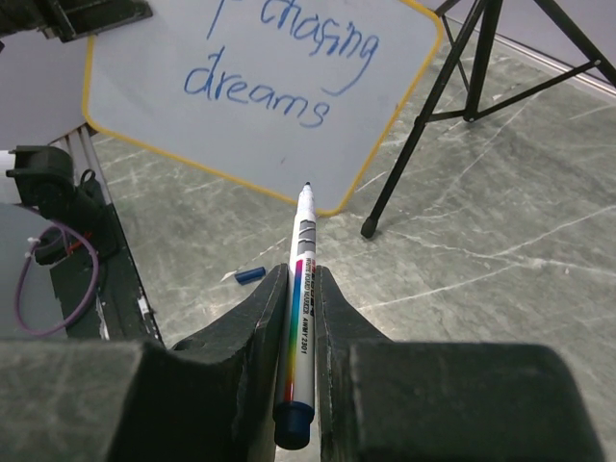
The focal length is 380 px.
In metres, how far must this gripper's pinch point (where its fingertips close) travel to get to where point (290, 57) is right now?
0.34

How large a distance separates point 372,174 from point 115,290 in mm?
417

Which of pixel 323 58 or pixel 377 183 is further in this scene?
pixel 377 183

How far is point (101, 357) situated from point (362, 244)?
478 millimetres

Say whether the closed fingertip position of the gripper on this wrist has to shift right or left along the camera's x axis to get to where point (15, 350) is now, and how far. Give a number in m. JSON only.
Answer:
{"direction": "left", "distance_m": 0.023}

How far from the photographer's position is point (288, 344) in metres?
0.11

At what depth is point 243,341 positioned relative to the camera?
0.08 metres

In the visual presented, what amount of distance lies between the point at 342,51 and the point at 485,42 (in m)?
0.18

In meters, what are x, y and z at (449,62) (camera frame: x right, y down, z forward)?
(0.151, -0.188, 0.422)

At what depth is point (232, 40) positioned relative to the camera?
0.41m

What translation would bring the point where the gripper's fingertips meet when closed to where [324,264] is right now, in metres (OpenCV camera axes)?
(0.018, 0.028, 0.353)

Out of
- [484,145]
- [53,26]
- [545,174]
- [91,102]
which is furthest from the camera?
[484,145]

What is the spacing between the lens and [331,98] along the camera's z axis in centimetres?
44.6

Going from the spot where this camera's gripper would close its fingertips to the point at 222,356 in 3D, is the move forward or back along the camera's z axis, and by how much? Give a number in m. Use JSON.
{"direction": "back", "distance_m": 0.086}

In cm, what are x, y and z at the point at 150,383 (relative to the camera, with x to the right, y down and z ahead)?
(-1.7, 1.6, 3.8)

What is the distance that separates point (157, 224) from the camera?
2.003ft

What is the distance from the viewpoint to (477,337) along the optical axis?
41.1 centimetres

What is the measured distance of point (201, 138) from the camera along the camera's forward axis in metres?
0.46

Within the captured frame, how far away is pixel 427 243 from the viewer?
1.588 feet

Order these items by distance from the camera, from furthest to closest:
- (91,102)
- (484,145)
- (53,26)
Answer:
(484,145) → (91,102) → (53,26)

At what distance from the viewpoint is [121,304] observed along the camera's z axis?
0.54 m

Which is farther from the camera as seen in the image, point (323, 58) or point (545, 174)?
point (545, 174)

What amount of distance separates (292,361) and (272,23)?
0.39 meters

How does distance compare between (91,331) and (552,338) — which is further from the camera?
(91,331)

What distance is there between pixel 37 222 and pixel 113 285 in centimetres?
24.9

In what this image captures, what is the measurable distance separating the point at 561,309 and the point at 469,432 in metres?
0.46

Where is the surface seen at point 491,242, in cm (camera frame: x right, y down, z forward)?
(21.8, 1.6, 46.6)
